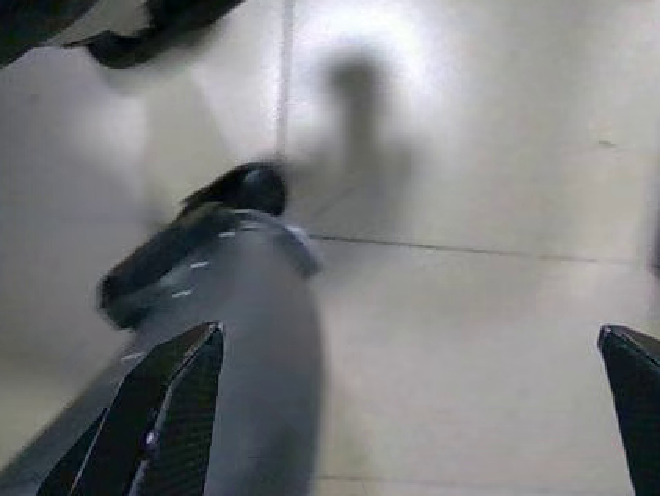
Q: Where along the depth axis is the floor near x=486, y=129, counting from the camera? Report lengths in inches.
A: Its depth is about 23.9 inches.
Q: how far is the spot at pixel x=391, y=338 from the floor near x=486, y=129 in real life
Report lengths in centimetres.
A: It comes to 24.0 centimetres.
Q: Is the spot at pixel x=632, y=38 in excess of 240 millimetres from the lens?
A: Yes.
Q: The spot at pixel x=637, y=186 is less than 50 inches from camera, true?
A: Yes.
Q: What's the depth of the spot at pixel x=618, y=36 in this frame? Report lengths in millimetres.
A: Its depth is about 572 millimetres.
